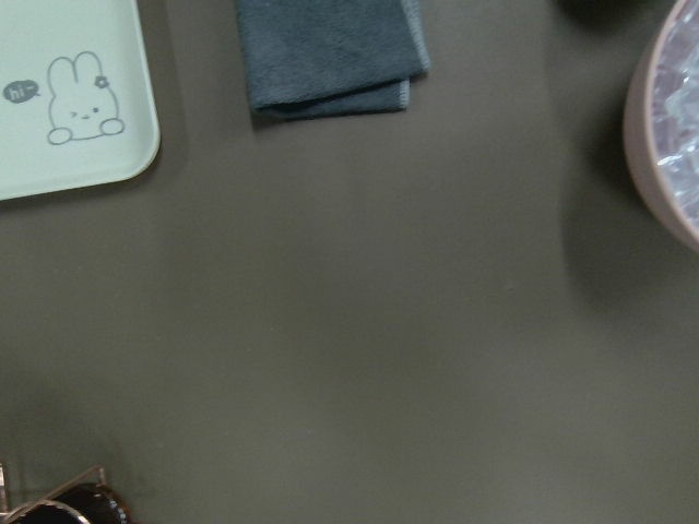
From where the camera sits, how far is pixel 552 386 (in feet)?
1.197

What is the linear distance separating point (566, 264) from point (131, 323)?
0.321 meters

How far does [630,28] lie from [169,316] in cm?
38.6

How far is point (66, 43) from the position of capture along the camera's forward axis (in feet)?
1.213

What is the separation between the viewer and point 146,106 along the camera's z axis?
0.368 m

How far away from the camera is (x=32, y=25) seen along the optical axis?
371 millimetres

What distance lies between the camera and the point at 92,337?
1.254 feet

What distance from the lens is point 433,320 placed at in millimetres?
366

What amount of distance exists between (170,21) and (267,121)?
3.98 inches

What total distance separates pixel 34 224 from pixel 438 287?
30.6cm

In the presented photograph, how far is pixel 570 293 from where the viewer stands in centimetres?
35.9

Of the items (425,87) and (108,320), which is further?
(108,320)

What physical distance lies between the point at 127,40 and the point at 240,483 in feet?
1.109

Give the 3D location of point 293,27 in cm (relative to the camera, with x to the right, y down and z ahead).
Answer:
(-4.0, -16.1, 35.0)

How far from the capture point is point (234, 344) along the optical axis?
0.376m

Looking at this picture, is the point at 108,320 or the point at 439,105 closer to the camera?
the point at 439,105

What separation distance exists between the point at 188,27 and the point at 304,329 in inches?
9.23

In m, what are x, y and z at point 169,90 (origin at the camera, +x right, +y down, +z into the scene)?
(-0.132, -0.124, 0.368)

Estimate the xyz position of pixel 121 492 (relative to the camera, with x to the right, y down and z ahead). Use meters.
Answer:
(-0.176, 0.179, 0.388)

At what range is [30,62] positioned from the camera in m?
0.372
